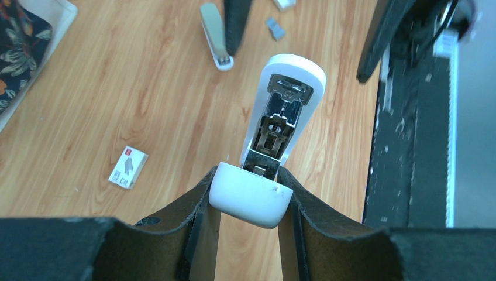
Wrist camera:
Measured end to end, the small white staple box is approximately 54 mm.
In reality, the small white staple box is 34 mm wide.
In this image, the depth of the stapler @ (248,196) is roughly 101 mm.
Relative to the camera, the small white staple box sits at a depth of 352 mm.
